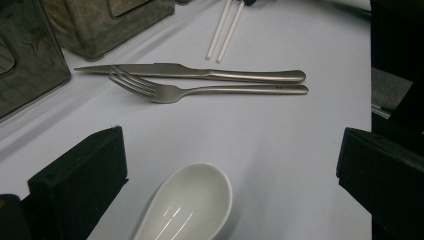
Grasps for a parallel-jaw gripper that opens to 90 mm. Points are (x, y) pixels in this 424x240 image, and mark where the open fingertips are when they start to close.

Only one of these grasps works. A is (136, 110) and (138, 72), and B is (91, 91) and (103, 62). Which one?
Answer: A

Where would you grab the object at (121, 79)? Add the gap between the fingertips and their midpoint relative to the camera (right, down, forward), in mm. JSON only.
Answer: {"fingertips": [[134, 67], [134, 116]], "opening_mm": 63, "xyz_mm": [-69, -27, 194]}

